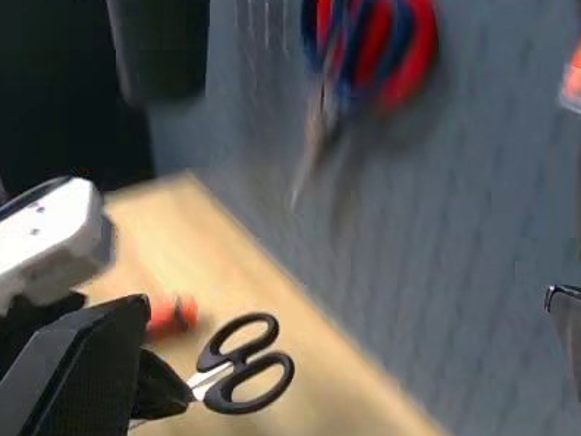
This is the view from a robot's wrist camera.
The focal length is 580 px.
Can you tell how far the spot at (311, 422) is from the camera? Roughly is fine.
38 cm
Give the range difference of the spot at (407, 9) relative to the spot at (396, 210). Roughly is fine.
-7 cm
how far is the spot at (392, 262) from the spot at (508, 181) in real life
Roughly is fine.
11 cm
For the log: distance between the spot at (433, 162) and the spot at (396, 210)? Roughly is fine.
5 cm
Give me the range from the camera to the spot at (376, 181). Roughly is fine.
35 cm
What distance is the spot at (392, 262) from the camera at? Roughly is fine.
36 cm
